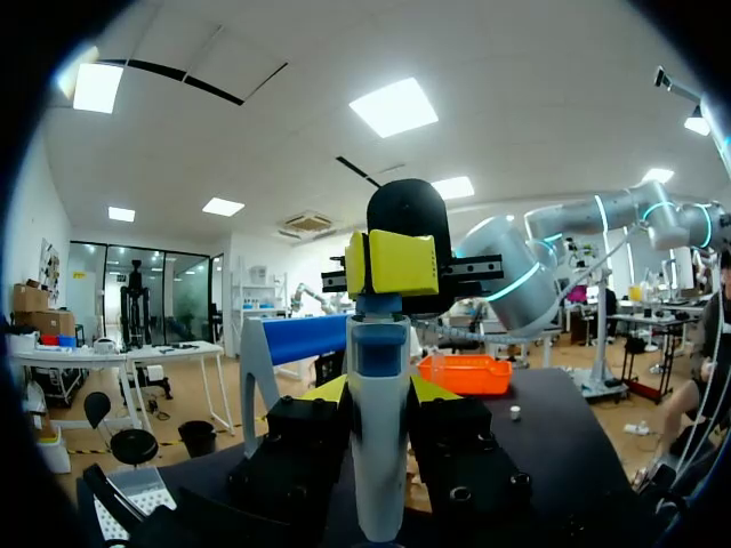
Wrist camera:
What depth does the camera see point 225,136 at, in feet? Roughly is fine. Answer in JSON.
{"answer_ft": 5}
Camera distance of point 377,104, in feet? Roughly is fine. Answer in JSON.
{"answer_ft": 5}
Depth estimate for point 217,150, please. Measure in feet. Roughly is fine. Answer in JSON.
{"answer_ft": 6}
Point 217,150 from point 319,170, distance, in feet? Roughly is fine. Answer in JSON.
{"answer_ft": 4}
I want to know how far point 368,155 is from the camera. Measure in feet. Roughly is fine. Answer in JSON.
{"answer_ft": 8}
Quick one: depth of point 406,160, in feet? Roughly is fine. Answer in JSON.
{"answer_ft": 8}
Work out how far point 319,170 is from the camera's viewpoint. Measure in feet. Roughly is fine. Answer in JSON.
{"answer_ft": 9}
